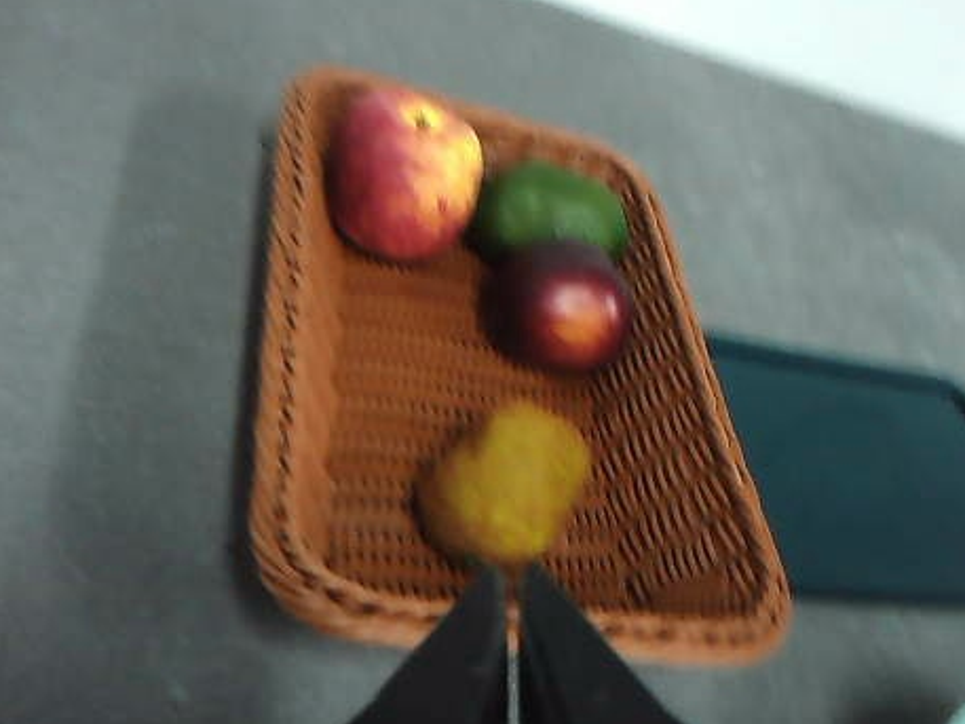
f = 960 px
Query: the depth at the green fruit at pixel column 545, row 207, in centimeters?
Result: 45.5 centimeters
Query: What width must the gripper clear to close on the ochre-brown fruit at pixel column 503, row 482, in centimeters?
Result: 6.6 centimeters
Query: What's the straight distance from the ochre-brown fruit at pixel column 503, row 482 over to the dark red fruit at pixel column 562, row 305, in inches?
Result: 4.1 inches
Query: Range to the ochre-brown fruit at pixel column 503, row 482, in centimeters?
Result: 34.1 centimeters
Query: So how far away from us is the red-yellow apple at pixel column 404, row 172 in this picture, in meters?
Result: 0.414 meters
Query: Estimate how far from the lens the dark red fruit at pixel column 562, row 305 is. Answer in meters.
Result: 0.416 meters
